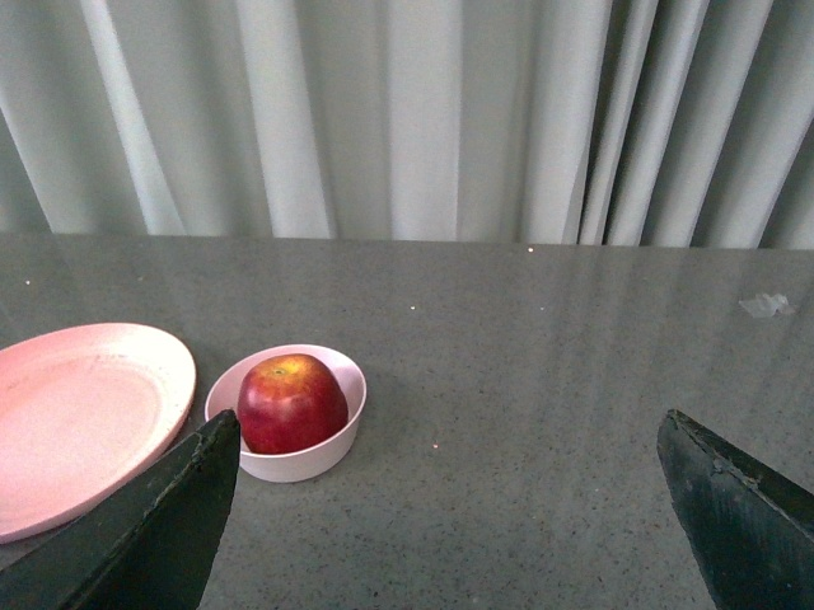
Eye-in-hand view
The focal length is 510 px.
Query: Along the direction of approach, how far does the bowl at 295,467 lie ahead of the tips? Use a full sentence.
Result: The along-axis distance from the fingertips to the bowl at 295,467 works out to 17.3 cm.
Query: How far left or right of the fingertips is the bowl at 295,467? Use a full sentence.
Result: Lining my fingers up with the bowl at 295,467 takes a sideways move of 8.6 cm to the left.
